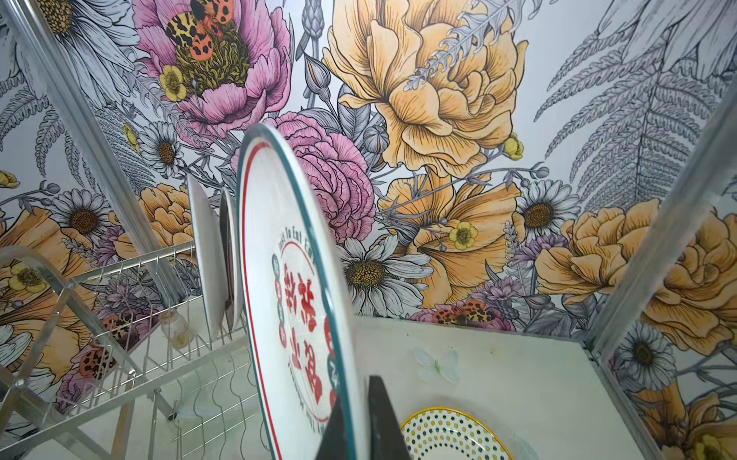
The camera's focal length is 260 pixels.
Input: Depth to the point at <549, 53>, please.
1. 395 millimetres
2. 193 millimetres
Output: 1
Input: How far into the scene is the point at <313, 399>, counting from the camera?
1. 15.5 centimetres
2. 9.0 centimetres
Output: 1
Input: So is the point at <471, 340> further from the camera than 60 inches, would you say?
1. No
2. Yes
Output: 1
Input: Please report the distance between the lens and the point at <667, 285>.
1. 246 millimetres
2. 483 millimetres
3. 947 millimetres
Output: 2
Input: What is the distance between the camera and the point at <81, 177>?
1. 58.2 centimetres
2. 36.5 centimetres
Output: 1
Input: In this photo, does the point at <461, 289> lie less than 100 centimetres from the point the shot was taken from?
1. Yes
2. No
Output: 1
